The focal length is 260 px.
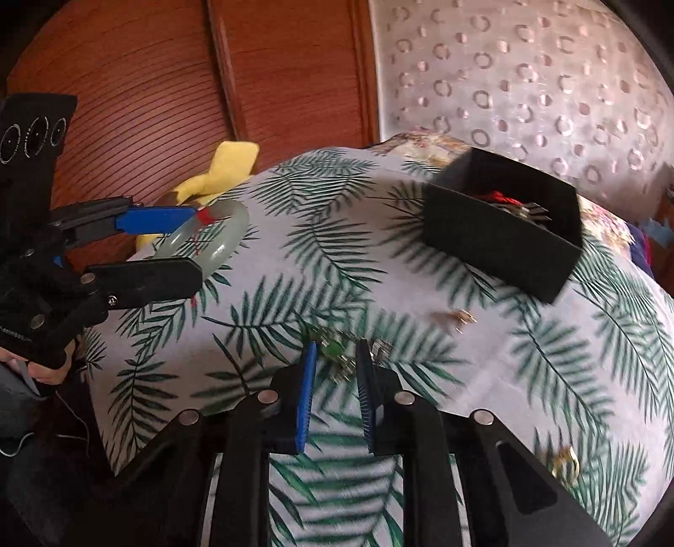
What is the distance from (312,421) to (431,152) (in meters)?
1.235

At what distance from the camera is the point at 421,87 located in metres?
1.534

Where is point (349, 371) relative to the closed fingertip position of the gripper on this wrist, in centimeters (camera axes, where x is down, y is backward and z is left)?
(1.4, -1.3, -0.7)

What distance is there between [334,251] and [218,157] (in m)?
0.465

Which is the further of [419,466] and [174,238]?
[174,238]

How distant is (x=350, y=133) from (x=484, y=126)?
1155 millimetres

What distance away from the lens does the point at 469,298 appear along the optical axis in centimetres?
16.4

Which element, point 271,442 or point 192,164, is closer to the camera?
point 271,442

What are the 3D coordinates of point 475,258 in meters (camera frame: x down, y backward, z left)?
(-0.019, -0.179, -0.107)

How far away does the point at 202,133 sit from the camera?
65.5 centimetres

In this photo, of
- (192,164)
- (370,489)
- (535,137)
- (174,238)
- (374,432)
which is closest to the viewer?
(374,432)

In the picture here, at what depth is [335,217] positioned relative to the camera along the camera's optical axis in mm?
251

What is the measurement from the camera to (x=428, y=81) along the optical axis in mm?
1458

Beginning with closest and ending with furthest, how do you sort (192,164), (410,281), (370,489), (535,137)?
(370,489)
(410,281)
(192,164)
(535,137)

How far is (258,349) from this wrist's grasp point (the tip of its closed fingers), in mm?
59

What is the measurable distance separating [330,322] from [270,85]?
0.940 metres

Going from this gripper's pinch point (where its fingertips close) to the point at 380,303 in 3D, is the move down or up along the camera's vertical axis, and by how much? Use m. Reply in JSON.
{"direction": "up", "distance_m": 0.023}

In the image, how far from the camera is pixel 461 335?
147 millimetres

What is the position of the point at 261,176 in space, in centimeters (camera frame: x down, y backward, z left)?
(-16.0, -35.3, 11.2)

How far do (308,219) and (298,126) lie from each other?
0.865 metres

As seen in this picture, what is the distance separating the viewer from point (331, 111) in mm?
968

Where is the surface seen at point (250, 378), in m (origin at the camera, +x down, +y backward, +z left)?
(0.058, -0.144, 0.052)

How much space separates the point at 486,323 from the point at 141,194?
0.882 meters

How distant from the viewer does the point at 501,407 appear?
0.111m

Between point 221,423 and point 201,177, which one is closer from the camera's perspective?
point 221,423

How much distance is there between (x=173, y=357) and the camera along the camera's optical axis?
158 mm

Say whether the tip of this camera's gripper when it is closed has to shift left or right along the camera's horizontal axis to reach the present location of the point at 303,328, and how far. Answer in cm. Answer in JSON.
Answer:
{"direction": "left", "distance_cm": 2.3}
